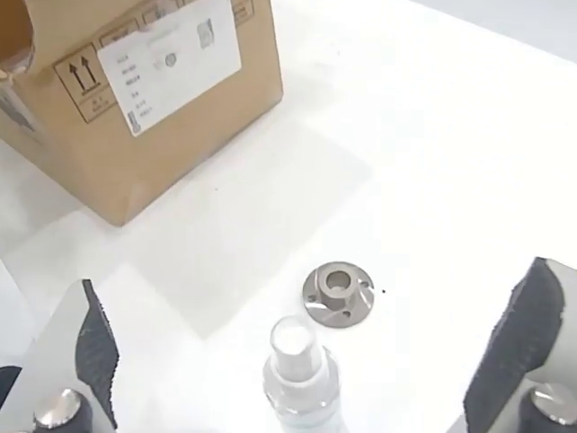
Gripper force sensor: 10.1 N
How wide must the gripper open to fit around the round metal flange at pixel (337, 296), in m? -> 0.056
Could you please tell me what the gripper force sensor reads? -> 10.1 N
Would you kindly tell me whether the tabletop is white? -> Yes, it is.
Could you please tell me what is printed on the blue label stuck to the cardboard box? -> The label is white, not blue; its print is too blurry to read.
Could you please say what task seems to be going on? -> A two-fingered gripper seems to be approaching items on a table, perhaps to pick one up.
